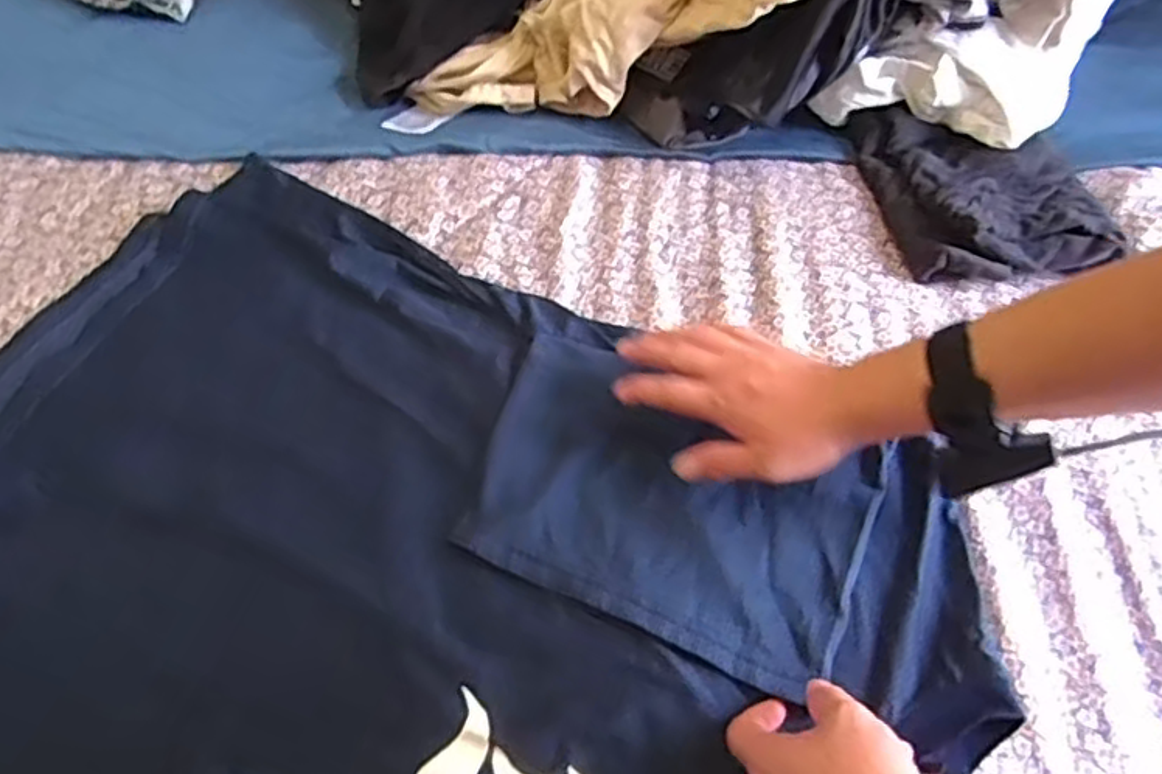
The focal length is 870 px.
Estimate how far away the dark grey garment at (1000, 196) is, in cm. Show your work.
Edge pixels: (844, 133), (1123, 254)
Actual span ≈ 25.6 cm
Apparent span = sqrt((1123 - 844)^2 + (254 - 133)^2) = 304 px
Distance = focal length * actual span / apparent span = 870 * 25.6 / 304 = 73.3 cm
